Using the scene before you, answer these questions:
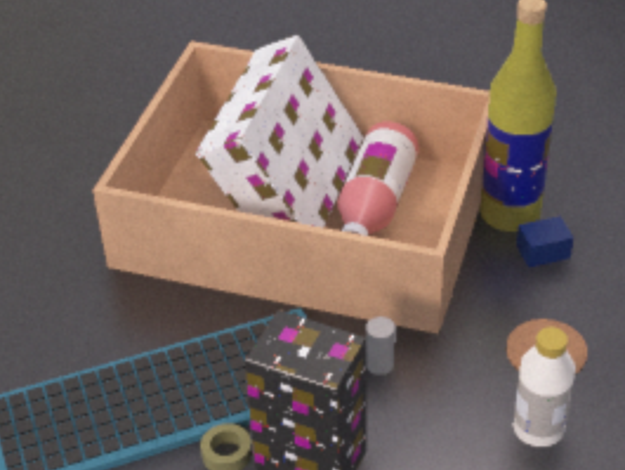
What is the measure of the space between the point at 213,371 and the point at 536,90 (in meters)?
0.47

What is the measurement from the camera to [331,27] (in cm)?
188.4

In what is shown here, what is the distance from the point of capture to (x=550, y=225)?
1509 millimetres

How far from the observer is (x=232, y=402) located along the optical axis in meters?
1.35

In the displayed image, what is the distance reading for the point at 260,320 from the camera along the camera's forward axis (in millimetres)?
1440

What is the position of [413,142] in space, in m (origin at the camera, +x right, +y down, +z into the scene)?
(0.127, -0.115, 1.598)

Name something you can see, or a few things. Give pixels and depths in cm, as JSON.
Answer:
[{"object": "box", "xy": [281, 138], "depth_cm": 148.5}, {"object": "bottle", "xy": [378, 178], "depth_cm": 152.5}, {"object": "keyboard", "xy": [121, 409], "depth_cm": 134.9}]

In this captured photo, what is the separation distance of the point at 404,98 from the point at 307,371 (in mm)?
534

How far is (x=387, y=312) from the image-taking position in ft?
4.71

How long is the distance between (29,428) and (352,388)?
357 mm

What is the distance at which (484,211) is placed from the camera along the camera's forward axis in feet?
5.12

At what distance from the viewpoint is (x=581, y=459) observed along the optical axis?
130.1cm

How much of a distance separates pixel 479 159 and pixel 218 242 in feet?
1.06

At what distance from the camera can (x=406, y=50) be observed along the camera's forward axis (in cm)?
183.6

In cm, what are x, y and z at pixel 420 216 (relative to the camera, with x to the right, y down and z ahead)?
(13.4, -2.3, 157.5)
